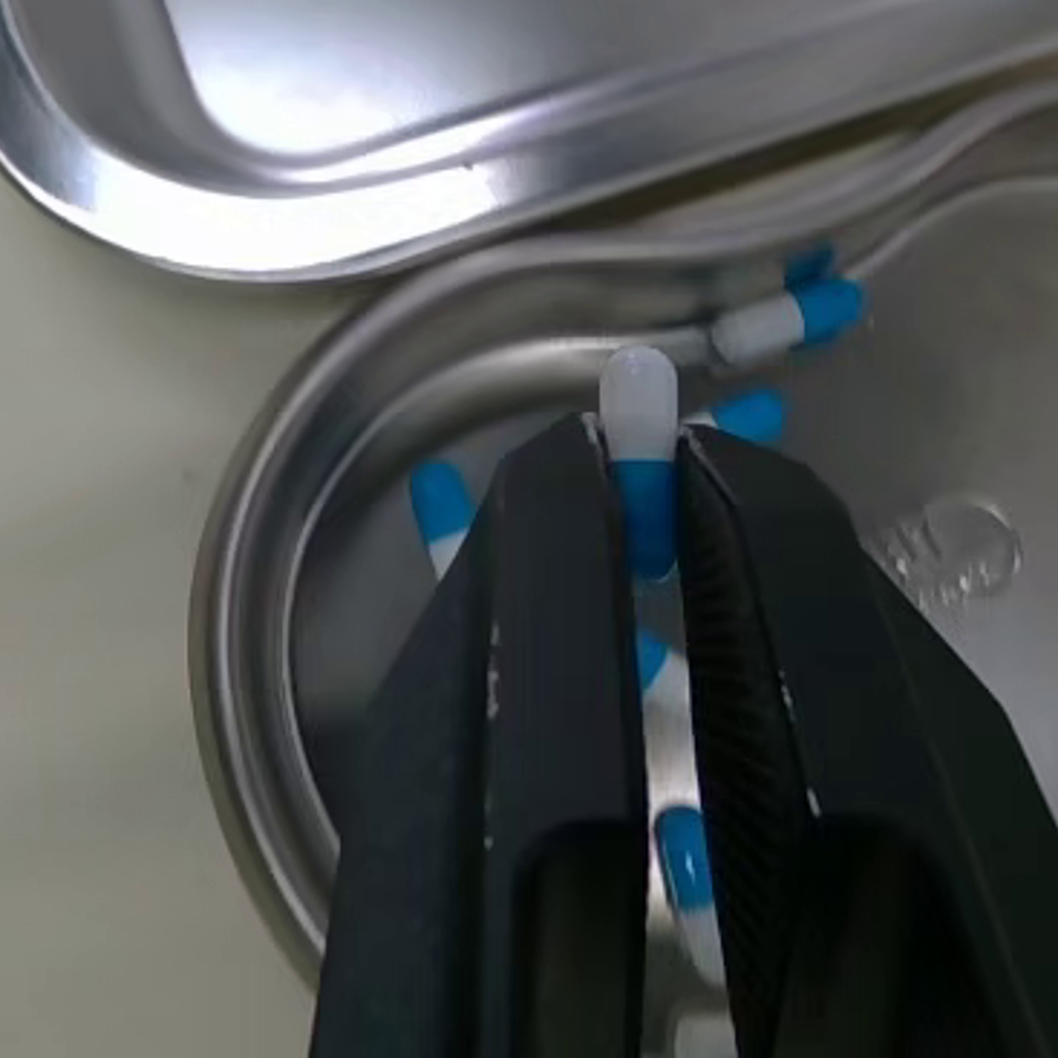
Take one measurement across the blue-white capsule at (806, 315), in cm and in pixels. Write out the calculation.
Physical size: about 2.4 cm
Opposite edges: (714, 342), (866, 298)
Size in the image = sqrt((866 - 714)^2 + (342 - 298)^2) = 158 px
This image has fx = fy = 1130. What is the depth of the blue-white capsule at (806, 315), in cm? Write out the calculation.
Depth = focal length * physical size / size in the image = 1130 * 2.4 / 158 = 17.2 cm
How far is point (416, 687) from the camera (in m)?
0.069
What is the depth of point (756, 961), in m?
0.068
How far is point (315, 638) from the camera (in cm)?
14.3
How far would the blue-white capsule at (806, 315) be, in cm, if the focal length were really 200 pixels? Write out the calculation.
Depth = focal length * physical size / size in the image = 200 * 2.4 / 158 = 3.0 cm
